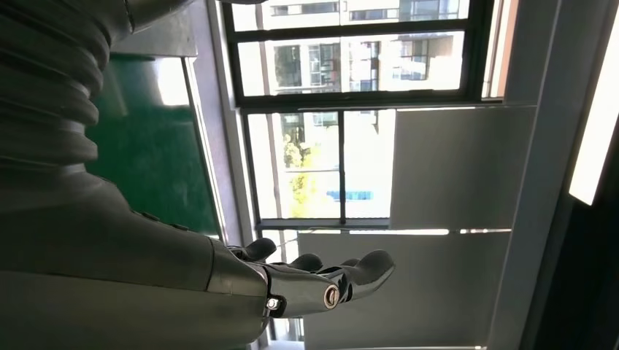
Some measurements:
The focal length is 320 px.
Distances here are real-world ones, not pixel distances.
From the spot at (x=436, y=24) to the spot at (x=471, y=298) it is 6 ft.
Measured in 3D, the distance from the spot at (x=460, y=232) to the spot at (x=245, y=82) is 6 ft.
Between the spot at (x=436, y=24) and the spot at (x=245, y=82), the lens is nearest to the spot at (x=436, y=24).
From the viewpoint of this photo, the spot at (x=347, y=158) is 8 ft away.
